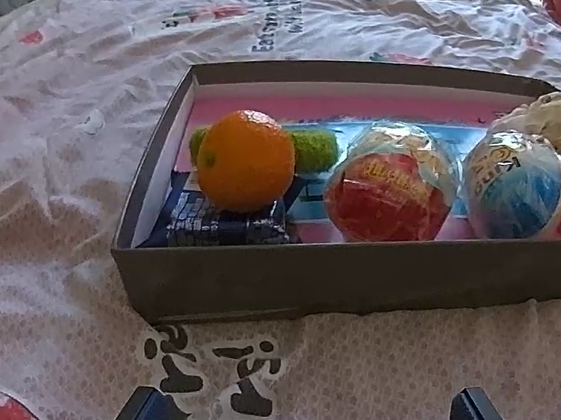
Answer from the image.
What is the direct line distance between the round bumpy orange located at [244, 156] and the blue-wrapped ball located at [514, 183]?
11.2 centimeters
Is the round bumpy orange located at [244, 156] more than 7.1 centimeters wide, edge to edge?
no
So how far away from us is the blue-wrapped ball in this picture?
18.0 centimeters
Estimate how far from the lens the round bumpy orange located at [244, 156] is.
16.7 centimeters
